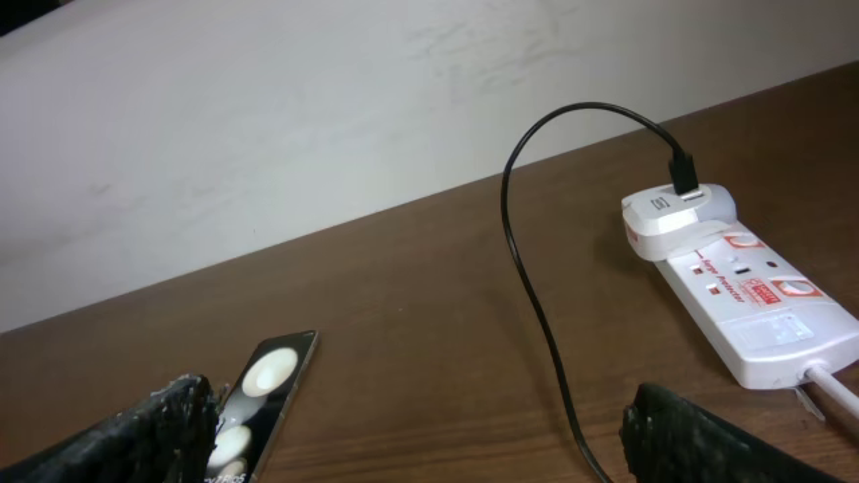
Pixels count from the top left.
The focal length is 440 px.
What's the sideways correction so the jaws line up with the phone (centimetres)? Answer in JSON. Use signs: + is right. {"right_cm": -14.5}
